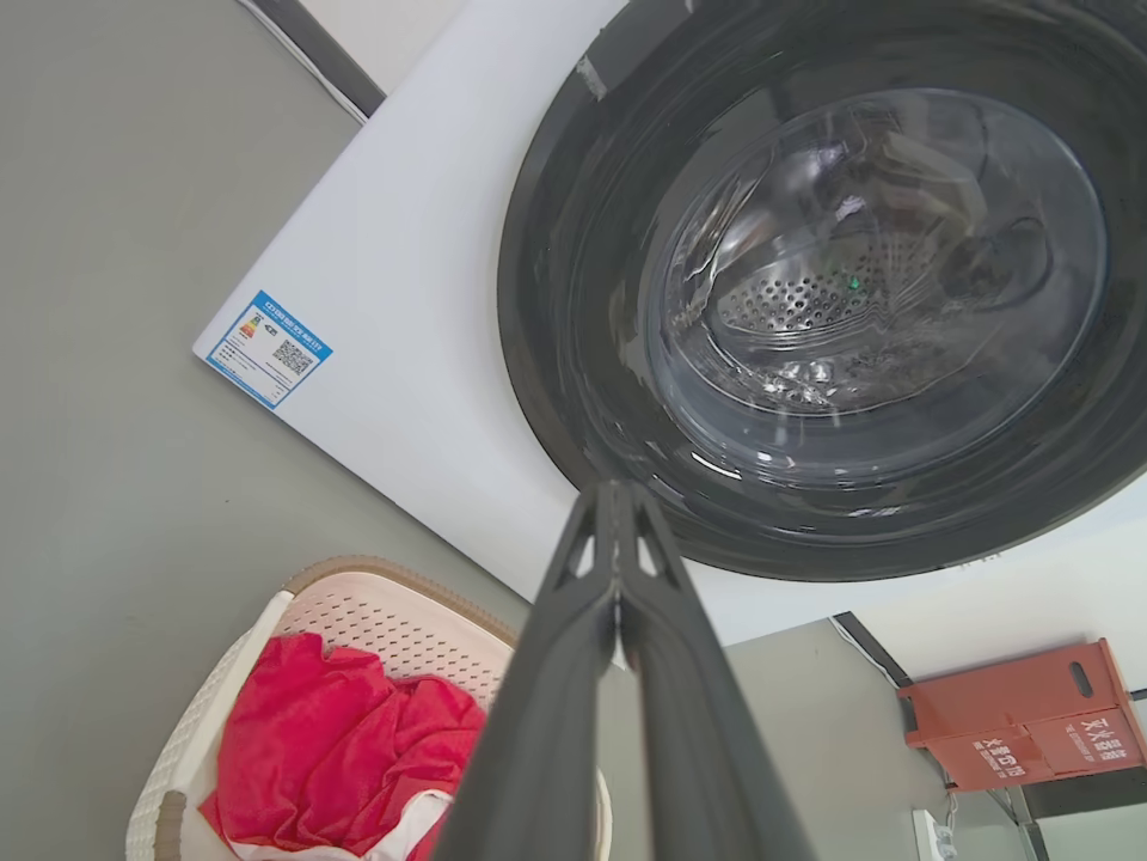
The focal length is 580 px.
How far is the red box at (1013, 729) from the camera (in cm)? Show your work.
Actual size ≈ 43.1 cm
Opposite edges: (927, 749), (1129, 703)
Size in the image = sqrt((1129 - 927)^2 + (749 - 703)^2) = 207 px
Depth = focal length * actual size / size in the image = 580 * 43.1 / 207 = 120.8 cm
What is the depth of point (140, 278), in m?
0.53
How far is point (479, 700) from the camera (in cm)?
52.9
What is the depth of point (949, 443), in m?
0.47
